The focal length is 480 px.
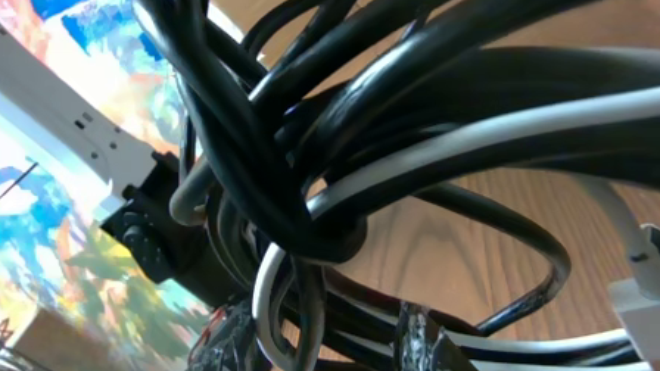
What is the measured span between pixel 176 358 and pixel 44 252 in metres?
0.501

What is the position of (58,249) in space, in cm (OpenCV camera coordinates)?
(-71.1, 16.7, 122.4)

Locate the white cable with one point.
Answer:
(541, 122)

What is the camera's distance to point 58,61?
914mm

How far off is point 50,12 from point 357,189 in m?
0.997

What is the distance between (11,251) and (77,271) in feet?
0.572

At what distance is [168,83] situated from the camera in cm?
94.4

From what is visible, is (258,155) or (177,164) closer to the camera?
(258,155)

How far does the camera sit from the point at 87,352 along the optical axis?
138.6 centimetres

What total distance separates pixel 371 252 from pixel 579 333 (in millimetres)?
189

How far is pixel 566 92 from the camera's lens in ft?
0.225

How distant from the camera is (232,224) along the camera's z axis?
10.4cm

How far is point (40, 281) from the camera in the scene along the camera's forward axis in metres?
1.281

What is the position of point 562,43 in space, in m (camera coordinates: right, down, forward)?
(0.200, -0.123, 0.415)

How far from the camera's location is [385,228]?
0.411m

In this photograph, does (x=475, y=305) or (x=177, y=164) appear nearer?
(x=475, y=305)

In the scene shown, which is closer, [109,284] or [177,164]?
[177,164]

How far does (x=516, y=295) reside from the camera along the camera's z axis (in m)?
0.271
